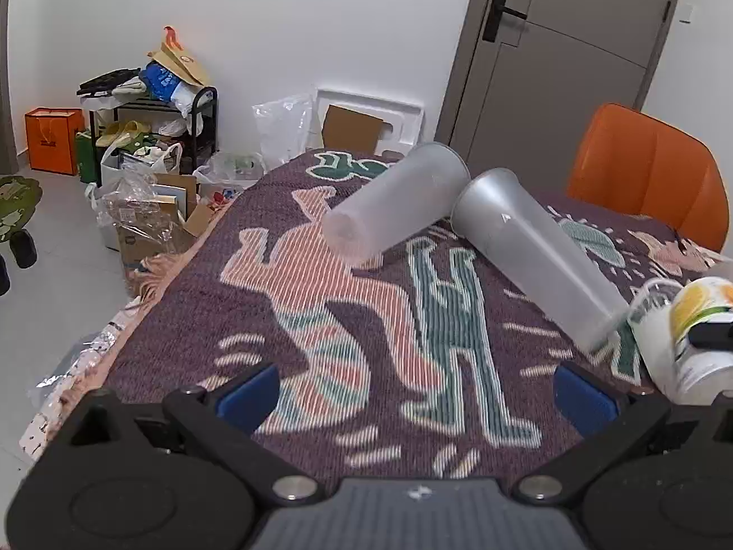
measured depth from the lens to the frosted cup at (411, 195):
377 millimeters
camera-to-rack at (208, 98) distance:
1466 millimeters
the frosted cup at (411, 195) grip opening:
64 millimeters
